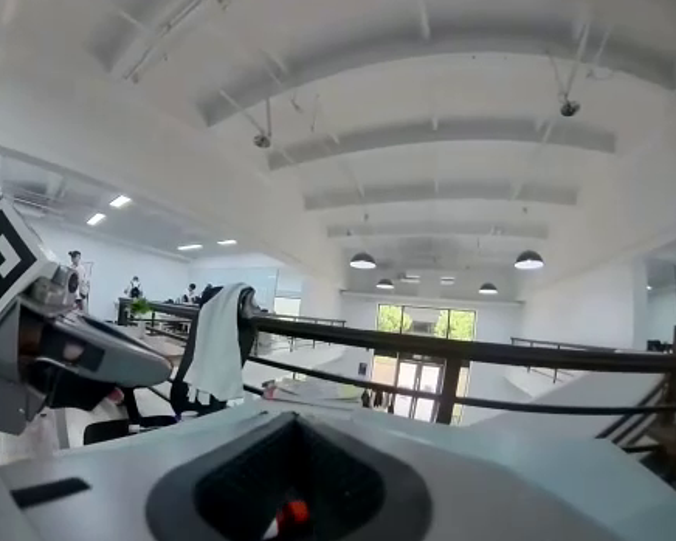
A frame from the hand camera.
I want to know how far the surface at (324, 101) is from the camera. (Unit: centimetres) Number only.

292

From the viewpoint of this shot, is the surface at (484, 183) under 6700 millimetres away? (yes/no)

yes

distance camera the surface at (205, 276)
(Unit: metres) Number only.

5.94

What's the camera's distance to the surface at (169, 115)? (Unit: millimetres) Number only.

2549

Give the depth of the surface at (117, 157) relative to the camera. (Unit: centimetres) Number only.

201

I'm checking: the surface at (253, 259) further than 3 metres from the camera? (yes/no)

yes

